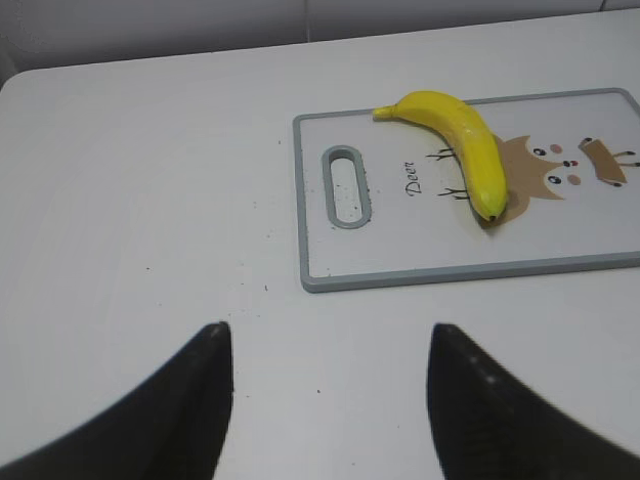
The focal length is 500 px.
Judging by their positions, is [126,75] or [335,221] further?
[126,75]

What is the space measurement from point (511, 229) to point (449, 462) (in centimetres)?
35.5

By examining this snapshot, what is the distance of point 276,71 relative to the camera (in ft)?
1.979

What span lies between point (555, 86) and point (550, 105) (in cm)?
4.6

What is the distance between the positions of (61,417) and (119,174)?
9.47 inches

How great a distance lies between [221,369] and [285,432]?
0.249 m

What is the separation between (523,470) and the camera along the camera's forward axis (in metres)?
0.068

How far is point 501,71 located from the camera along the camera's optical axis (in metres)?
0.579

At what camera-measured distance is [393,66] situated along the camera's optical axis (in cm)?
59.7

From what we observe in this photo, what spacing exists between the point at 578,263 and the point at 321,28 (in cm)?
44.4

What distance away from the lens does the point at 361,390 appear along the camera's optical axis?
352mm

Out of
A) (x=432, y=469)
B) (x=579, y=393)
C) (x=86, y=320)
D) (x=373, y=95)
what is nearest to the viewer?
(x=432, y=469)

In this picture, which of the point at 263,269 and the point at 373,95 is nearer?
the point at 263,269

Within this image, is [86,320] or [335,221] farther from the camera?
[335,221]

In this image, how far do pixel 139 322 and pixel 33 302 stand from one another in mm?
94

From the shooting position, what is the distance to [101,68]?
623 millimetres

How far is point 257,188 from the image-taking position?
479 mm

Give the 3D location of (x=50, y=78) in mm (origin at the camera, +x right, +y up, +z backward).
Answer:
(-329, 198, -615)

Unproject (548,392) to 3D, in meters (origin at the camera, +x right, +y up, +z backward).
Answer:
(0.155, -0.103, -0.346)

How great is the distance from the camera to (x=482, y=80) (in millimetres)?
570

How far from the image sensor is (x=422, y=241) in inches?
16.74

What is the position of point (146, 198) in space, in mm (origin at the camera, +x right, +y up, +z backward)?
(-164, 40, -479)

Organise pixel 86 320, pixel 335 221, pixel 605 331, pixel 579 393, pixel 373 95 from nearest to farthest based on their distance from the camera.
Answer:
pixel 579 393 < pixel 605 331 < pixel 86 320 < pixel 335 221 < pixel 373 95
